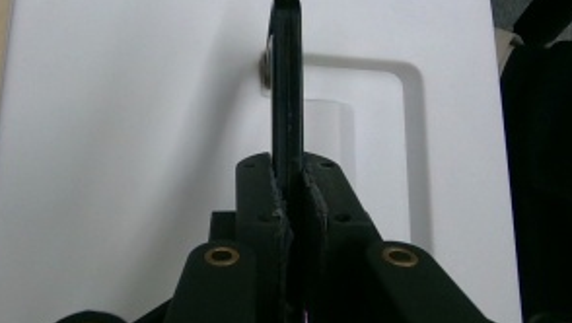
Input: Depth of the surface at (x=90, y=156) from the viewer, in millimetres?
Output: 112 millimetres
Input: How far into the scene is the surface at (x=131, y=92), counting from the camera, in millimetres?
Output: 119 millimetres
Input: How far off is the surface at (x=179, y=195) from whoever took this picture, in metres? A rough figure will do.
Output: 0.12 metres
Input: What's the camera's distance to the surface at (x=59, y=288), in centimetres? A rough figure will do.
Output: 10 centimetres
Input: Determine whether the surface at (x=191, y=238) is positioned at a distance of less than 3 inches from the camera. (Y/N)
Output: N
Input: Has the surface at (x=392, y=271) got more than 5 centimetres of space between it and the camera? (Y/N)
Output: Y
